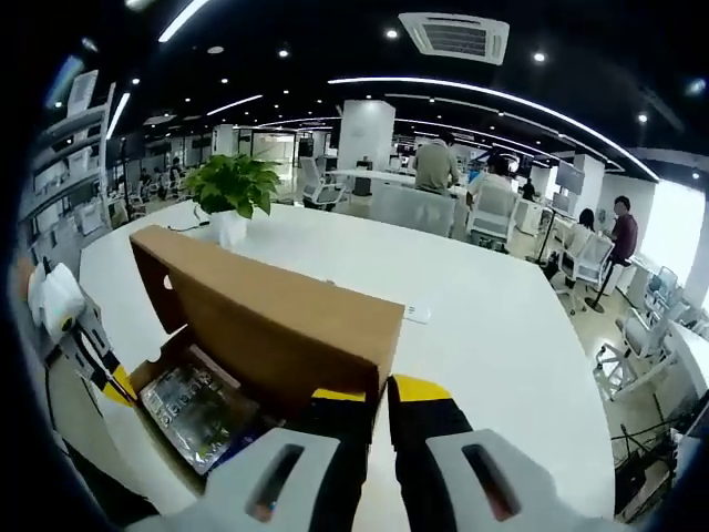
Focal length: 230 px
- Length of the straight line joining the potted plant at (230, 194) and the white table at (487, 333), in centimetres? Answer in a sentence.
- A string stretched from the potted plant at (230, 194) to the white table at (487, 333) would measure 80.7 cm.
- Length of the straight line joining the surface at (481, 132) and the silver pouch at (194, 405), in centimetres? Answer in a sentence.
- A string stretched from the surface at (481, 132) to the silver pouch at (194, 405) would measure 676.5 cm.
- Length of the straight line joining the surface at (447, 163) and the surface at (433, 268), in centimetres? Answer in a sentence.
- A string stretched from the surface at (447, 163) to the surface at (433, 268) would measure 208.8 cm.
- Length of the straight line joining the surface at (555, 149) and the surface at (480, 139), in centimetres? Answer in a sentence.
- A string stretched from the surface at (555, 149) to the surface at (480, 139) would measure 230.1 cm.
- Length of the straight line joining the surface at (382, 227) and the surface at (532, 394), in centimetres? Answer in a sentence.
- A string stretched from the surface at (382, 227) to the surface at (532, 394) would measure 85.7 cm.
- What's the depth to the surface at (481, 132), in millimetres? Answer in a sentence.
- The distance between the lens and the surface at (481, 132) is 4855 mm.
